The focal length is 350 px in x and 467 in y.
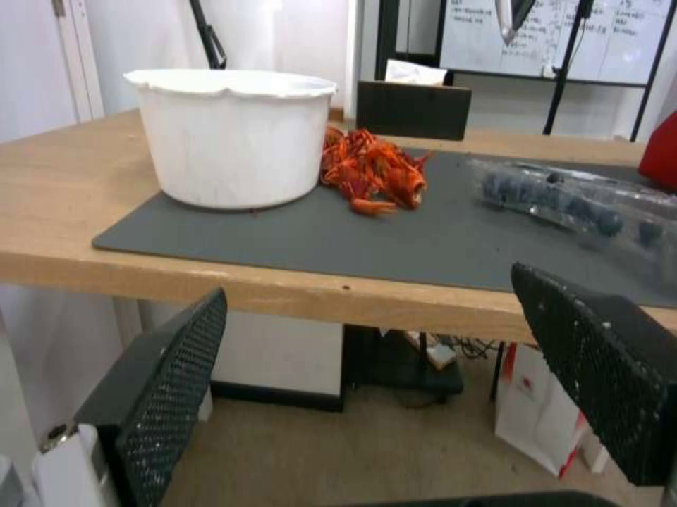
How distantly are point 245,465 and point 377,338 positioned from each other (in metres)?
0.59

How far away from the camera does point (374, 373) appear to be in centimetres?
122.7

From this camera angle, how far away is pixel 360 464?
1053 millimetres

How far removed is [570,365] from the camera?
92mm

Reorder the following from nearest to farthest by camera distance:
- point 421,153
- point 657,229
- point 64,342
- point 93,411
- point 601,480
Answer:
point 93,411, point 657,229, point 421,153, point 64,342, point 601,480

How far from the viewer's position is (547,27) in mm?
2202

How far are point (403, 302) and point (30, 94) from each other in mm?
804

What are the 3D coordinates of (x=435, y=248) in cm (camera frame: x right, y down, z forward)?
(9.0, -0.6, 31.4)

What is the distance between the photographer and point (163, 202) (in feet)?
1.17

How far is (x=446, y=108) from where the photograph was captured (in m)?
0.69

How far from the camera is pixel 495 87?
8.631ft

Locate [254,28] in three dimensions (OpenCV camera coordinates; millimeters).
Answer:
(-196, -406, 806)

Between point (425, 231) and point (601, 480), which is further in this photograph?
point (601, 480)

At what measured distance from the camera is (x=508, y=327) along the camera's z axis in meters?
0.25

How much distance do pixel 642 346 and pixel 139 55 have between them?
1029mm

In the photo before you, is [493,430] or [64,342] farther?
[493,430]

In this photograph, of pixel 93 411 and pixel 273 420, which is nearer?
pixel 93 411

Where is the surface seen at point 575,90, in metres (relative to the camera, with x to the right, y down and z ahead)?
(1.819, -0.954, 2.591)

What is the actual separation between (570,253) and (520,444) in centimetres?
98.1

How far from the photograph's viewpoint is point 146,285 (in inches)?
10.31

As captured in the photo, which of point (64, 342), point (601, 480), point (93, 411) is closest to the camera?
point (93, 411)

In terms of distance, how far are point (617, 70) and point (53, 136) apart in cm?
295.8

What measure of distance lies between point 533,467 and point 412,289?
1104 millimetres
